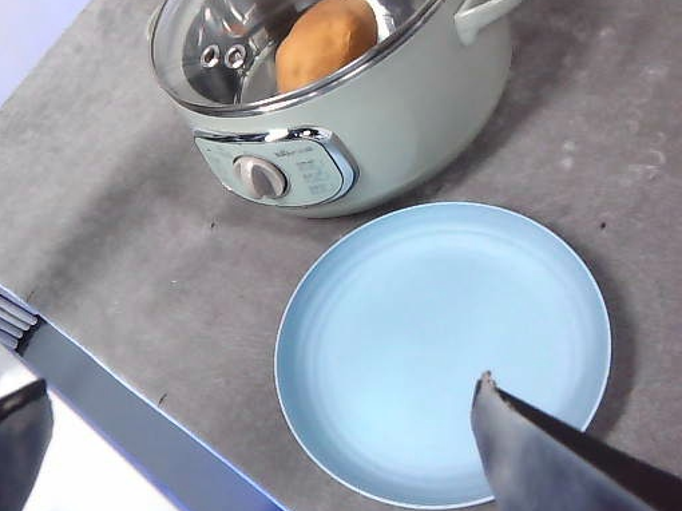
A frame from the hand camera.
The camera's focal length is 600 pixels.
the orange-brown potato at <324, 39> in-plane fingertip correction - 0.043 m right, then 0.076 m up
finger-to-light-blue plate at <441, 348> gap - 0.273 m
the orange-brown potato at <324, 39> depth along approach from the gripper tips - 0.347 m
